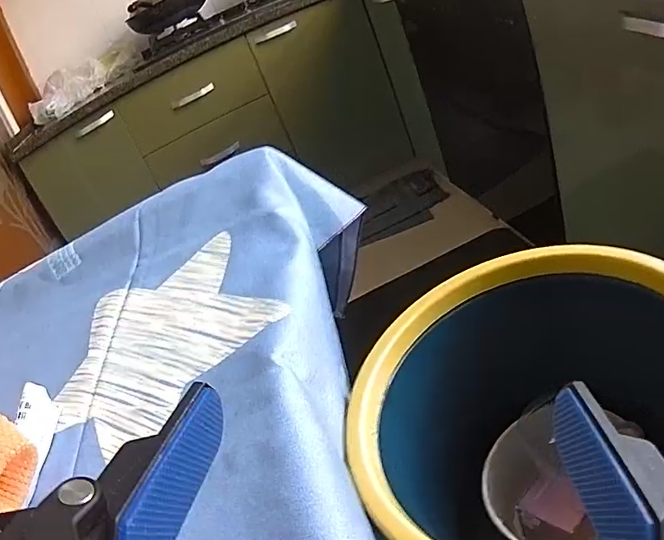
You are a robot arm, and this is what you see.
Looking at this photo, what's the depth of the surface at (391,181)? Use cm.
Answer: Approximately 183.5 cm
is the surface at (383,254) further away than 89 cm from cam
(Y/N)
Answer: Y
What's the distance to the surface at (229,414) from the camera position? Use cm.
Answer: Approximately 25.3 cm
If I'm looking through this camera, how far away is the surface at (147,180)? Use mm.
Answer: Approximately 1595 mm
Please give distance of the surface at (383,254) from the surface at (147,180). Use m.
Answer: Approximately 0.818 m
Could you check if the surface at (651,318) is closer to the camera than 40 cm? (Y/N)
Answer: Y
